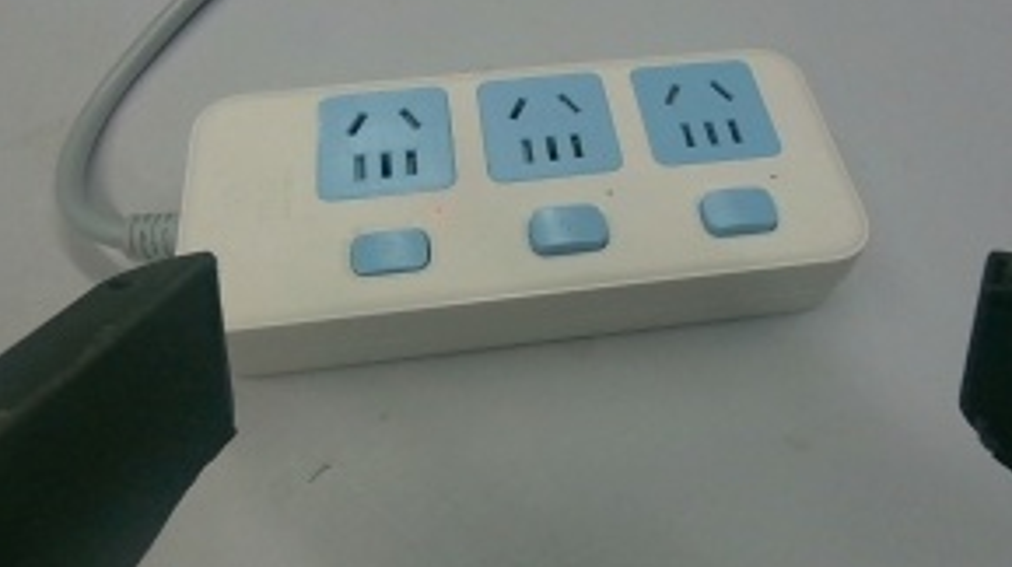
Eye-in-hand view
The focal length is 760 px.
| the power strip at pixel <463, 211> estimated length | 16.3 centimeters |
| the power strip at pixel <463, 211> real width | 7.3 centimeters |
